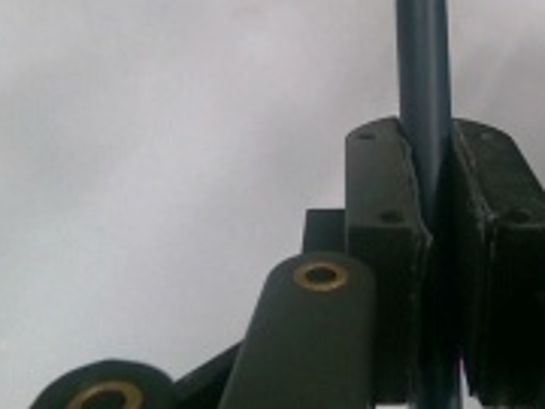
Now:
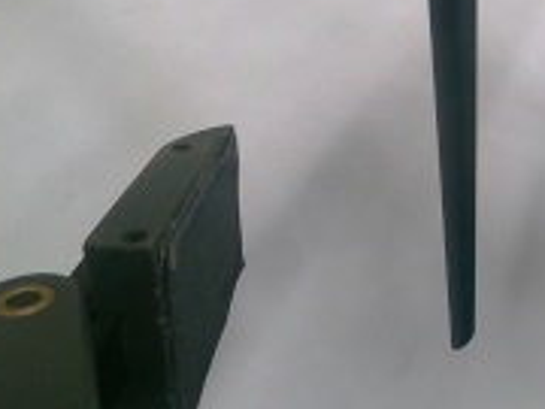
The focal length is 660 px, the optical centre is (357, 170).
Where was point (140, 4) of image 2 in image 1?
[246, 7]
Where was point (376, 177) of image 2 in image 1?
hidden
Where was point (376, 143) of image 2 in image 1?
hidden
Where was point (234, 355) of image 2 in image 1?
hidden
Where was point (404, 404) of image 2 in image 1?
hidden
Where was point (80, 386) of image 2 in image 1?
on the gripper
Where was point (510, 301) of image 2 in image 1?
out of view
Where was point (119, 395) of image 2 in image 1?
on the gripper
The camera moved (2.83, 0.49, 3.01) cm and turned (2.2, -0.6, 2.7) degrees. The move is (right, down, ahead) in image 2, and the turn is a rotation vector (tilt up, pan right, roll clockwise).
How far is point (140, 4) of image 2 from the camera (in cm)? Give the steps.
Same point in image 1: (246, 7)
Lens distortion: small
With the camera's turn undone = (246, 7) rotated by (-2.2, 0.6, -2.7) degrees = (247, 39)
Disparity in x = 247 - 140 = 107 px
Pixels from centre = 247 - 357 = -110 px
Depth = (focal length * move right - pixels from centre * move ahead) / disparity = (660 * 2.83 - (-110) * 3.01) / 107 = (1867.8 - (-331.1)) / 107 = 2198.9 / 107 = 20.6 cm
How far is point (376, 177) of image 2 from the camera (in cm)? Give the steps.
Same point in image 1: hidden, so can't triangulate
Estimated depth: about 22.7 cm
